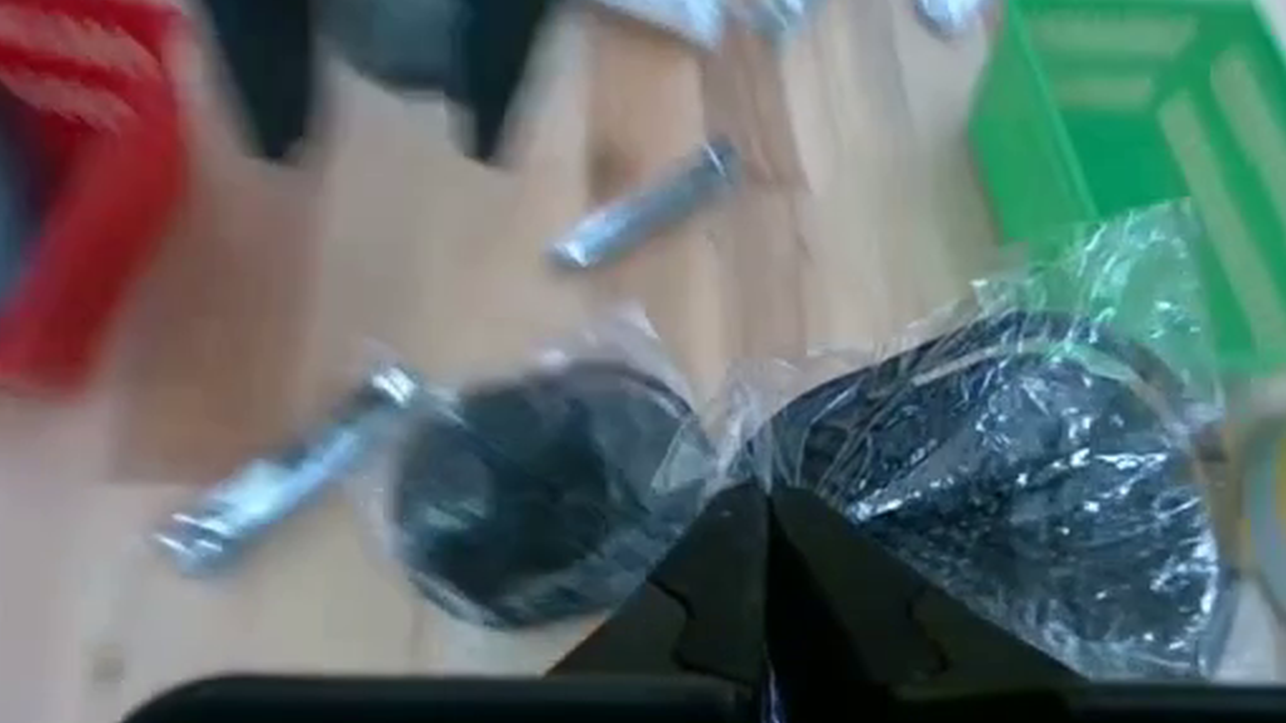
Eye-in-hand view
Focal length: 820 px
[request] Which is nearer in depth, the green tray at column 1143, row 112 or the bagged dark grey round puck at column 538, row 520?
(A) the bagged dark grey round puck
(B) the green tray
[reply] (A)
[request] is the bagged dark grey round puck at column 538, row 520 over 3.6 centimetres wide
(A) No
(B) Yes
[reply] (B)
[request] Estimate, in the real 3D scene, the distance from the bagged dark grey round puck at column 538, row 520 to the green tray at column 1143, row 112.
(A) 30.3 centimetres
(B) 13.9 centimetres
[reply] (A)
